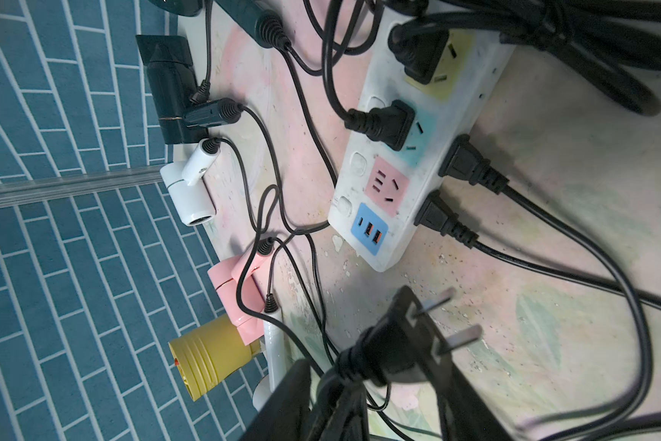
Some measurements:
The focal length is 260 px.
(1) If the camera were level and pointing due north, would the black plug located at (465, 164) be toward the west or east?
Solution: east
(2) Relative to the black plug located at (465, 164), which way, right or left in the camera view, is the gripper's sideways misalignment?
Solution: left
